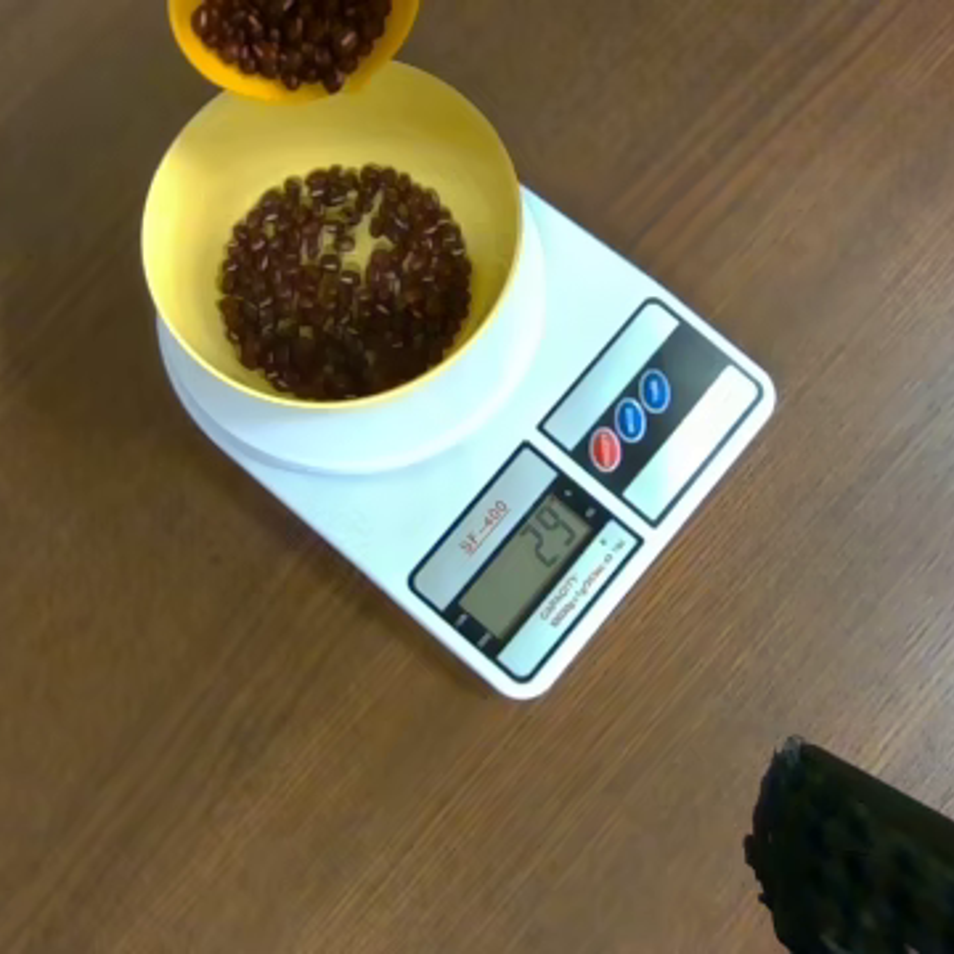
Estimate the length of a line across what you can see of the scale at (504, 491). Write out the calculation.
Physical size ≈ 15.0 cm
Edges: (327, 536), (589, 237)
Apparent size = √((589 - 327)² + (536 - 237)²) = 398 px
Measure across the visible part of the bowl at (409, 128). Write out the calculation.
Physical size ≈ 11.9 cm
Edges: (148, 275), (521, 210)
Apparent size = √((521 - 148)² + (275 - 210)²) = 379 px
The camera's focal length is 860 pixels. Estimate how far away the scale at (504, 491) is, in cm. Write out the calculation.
Depth = focal length × physical size / apparent size = 860 × 15.0 / 398 = 32.4 cm
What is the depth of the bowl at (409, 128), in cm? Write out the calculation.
Depth = focal length × physical size / apparent size = 860 × 11.9 / 379 = 27.0 cm
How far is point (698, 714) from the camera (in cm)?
30.7
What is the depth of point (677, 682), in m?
0.31
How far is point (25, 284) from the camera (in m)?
0.37
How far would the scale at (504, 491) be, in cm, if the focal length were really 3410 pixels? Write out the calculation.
Depth = focal length × physical size / apparent size = 3410 × 15.0 / 398 = 128.5 cm
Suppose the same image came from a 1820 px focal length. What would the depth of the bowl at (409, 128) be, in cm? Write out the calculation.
Depth = focal length × physical size / apparent size = 1820 × 11.9 / 379 = 57.1 cm
